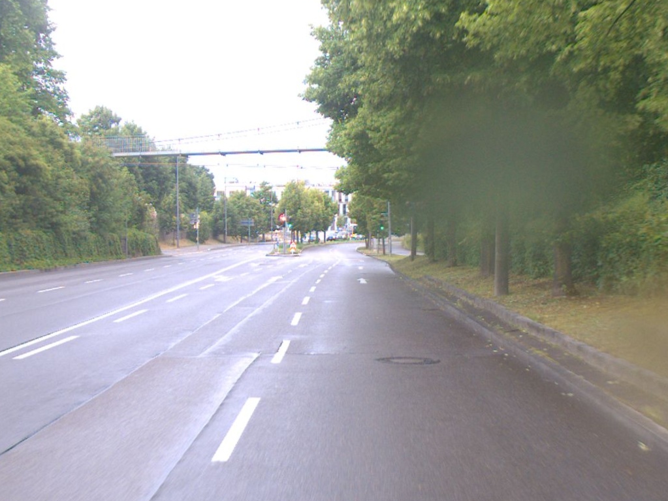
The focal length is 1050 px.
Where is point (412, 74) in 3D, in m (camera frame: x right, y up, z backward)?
(1.32, 2.83, -17.74)

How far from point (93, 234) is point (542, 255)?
1380 inches

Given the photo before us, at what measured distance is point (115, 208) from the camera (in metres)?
59.1

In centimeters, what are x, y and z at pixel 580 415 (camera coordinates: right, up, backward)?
(222, -141, -938)

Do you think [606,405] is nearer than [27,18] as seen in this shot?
Yes

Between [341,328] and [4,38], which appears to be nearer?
[341,328]

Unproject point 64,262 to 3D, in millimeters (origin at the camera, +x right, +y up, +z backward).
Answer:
(-11599, -498, -46190)

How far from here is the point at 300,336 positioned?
1685cm

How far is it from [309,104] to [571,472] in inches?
912

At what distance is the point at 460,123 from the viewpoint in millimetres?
28770

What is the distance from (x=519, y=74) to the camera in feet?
56.6

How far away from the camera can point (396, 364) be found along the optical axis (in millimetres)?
13188

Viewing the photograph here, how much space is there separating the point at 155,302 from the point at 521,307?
985cm

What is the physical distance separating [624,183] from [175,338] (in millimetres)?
29450

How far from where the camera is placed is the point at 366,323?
1959 cm

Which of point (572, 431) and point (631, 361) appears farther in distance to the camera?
point (631, 361)

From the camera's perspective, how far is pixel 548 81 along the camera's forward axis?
1734 cm

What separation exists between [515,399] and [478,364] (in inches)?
121

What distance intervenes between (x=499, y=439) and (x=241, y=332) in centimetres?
951

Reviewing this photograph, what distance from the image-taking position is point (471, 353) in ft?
47.7

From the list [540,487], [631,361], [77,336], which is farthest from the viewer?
[77,336]

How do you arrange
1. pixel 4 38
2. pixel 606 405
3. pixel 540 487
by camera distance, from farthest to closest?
pixel 4 38, pixel 606 405, pixel 540 487

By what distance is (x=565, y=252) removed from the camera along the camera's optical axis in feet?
63.3
